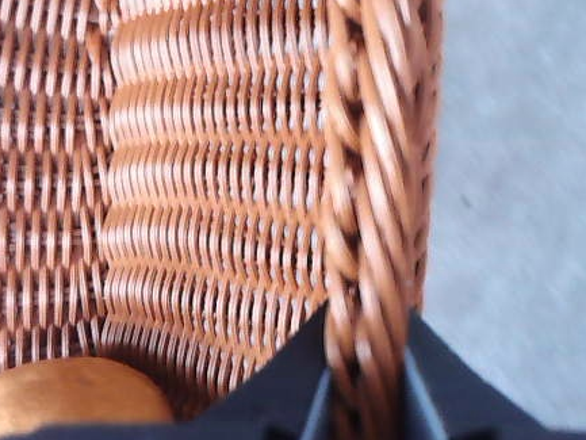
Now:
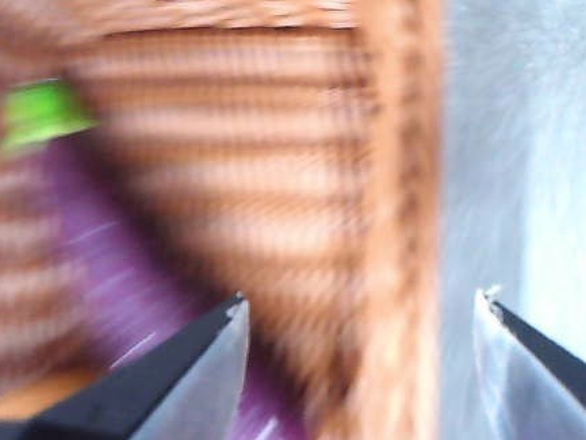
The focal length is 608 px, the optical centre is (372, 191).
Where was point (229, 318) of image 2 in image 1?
on the gripper
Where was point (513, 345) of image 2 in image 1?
on the gripper
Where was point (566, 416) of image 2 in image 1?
on the gripper
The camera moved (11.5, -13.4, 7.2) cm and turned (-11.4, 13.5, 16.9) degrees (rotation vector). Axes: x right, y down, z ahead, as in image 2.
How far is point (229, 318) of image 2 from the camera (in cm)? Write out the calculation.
Match in image 1: it moves with the camera, so can't triangulate
Depth by eye ≈ 11.2 cm
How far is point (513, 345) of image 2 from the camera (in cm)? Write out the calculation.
Match in image 1: it moves with the camera, so can't triangulate
Depth by eye ≈ 10.8 cm
